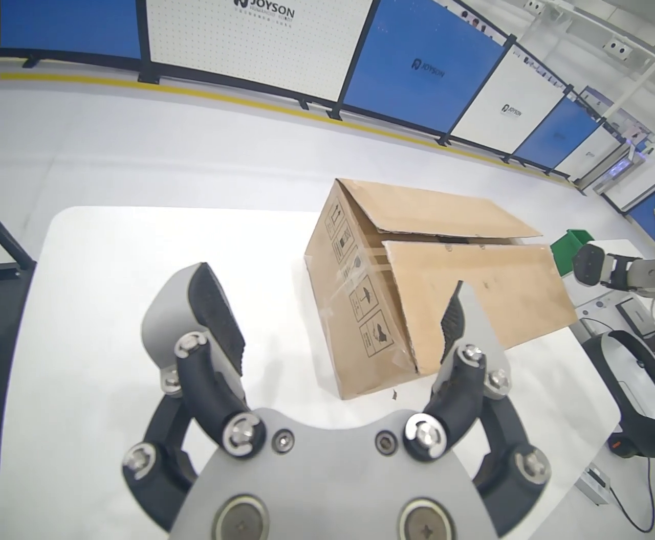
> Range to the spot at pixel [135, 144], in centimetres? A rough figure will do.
I'd say 128 cm.
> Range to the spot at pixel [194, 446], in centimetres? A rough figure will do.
I'd say 24 cm.
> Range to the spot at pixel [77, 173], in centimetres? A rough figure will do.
I'd say 106 cm.
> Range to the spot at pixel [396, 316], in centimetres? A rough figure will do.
I'd say 22 cm.
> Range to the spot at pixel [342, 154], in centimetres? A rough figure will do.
I'd say 197 cm.
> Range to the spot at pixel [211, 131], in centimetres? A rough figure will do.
I'd say 157 cm.
